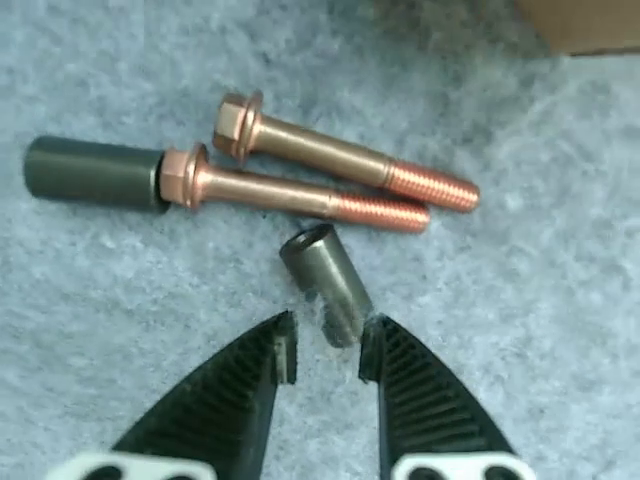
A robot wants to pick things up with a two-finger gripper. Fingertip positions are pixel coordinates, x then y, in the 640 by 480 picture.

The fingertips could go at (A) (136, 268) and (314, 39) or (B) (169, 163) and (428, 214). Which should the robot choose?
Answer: A

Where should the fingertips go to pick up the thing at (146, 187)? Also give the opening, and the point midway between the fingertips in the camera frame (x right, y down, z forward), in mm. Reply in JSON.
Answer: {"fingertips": [[182, 77], [352, 309]], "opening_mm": 83, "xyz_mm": [-16, -11, 132]}

